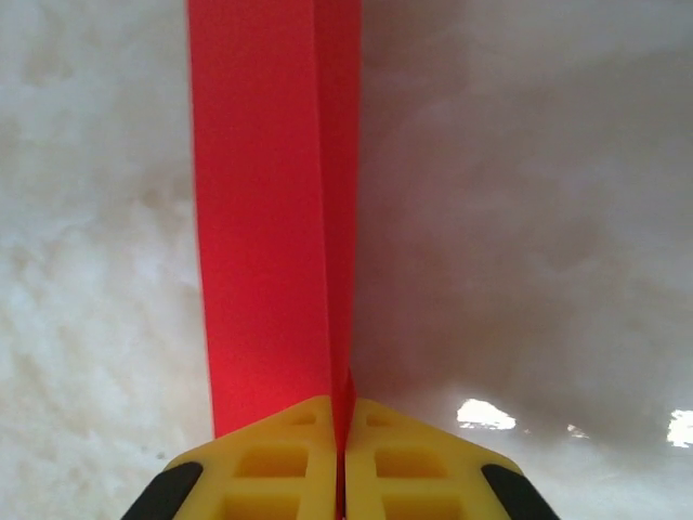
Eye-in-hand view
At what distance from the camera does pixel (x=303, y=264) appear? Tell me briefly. Depth: 12.1 centimeters.
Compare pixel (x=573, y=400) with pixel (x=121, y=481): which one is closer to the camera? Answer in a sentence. Pixel (x=573, y=400) sits closer.
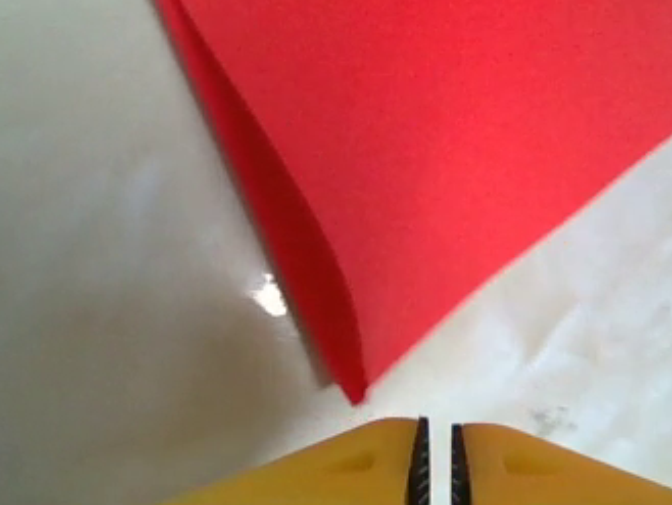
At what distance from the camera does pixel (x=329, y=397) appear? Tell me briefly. Depth: 11.1 centimeters.
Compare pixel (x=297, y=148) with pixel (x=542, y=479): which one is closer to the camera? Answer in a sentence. Pixel (x=542, y=479) sits closer.
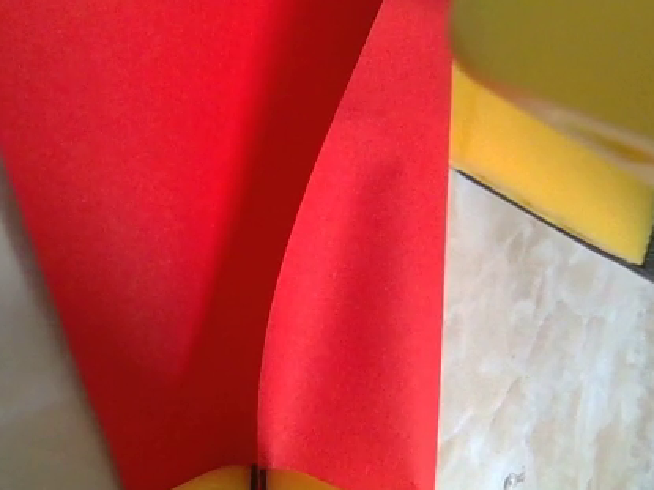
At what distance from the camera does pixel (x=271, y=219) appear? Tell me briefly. Depth: 9.0 centimeters.
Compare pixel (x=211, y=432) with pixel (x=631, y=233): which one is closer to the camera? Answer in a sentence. Pixel (x=211, y=432) sits closer.
